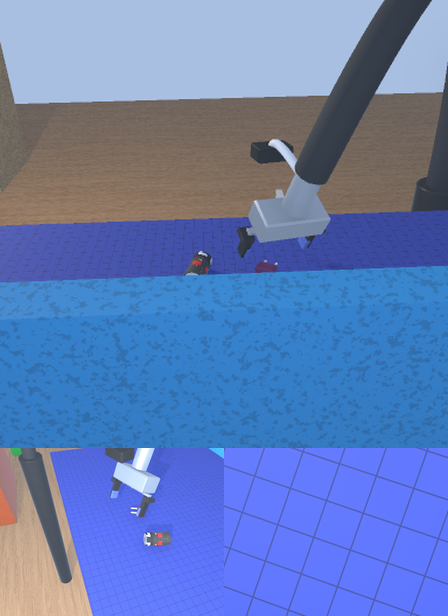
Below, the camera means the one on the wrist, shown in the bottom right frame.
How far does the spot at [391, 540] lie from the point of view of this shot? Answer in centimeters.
It's 17.9 centimeters away.
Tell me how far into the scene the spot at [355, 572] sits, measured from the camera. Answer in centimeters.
The camera is 17.9 centimeters from the spot at [355, 572].
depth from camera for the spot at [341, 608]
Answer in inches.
Roughly 7.0 inches from the viewpoint.
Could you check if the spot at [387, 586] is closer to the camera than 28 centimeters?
yes
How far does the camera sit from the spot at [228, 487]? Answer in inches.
That's 7.3 inches.
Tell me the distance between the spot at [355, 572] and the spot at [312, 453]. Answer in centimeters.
Around 6.0 centimeters.
